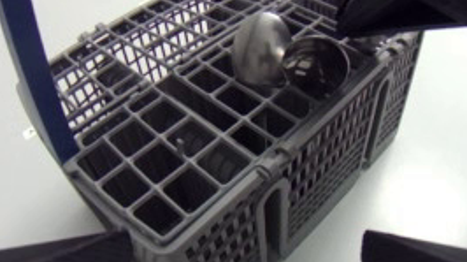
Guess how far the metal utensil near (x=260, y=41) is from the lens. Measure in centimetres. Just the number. 17.1
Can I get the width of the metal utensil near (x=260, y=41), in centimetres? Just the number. 2.2
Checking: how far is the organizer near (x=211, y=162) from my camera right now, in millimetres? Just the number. 161
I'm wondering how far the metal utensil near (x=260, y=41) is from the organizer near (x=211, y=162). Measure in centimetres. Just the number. 5.7
